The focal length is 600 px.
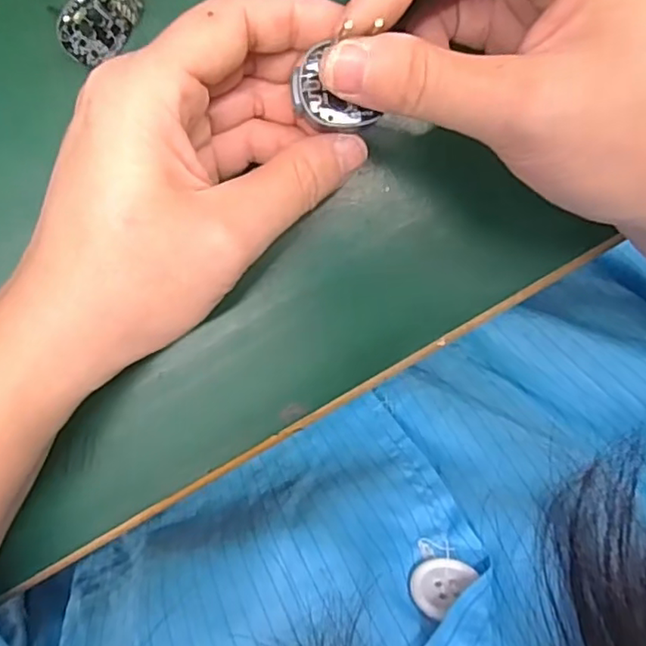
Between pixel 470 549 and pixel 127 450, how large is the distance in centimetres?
12.2

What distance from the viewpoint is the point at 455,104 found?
0.15 metres

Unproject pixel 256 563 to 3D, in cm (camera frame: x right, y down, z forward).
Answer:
(-2.1, 7.1, 18.5)

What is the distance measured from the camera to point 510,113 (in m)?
0.15

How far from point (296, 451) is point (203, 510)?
1.72 inches

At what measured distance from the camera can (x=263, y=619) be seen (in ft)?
0.56

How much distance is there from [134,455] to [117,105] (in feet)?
0.44

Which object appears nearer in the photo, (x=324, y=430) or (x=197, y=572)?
(x=197, y=572)

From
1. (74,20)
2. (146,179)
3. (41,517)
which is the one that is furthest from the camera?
(41,517)

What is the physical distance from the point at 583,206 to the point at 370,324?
0.341 feet

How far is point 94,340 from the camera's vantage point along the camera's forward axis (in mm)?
150

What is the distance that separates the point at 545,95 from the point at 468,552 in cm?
12.8

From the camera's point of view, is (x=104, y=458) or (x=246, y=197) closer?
(x=246, y=197)

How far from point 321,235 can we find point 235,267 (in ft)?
0.28

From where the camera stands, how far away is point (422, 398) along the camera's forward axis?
24.1cm

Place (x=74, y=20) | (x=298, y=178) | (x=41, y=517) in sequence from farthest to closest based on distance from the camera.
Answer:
(x=41, y=517) → (x=74, y=20) → (x=298, y=178)

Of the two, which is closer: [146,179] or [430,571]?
[146,179]

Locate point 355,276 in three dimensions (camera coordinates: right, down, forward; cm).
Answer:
(1.2, -2.0, 24.5)

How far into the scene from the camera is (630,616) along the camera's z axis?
0.538ft

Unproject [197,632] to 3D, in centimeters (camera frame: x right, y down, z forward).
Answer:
(-3.7, 8.6, 17.3)

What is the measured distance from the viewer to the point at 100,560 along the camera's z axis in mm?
242

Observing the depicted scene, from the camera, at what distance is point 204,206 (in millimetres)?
149

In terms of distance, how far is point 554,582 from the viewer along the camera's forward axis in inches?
6.83
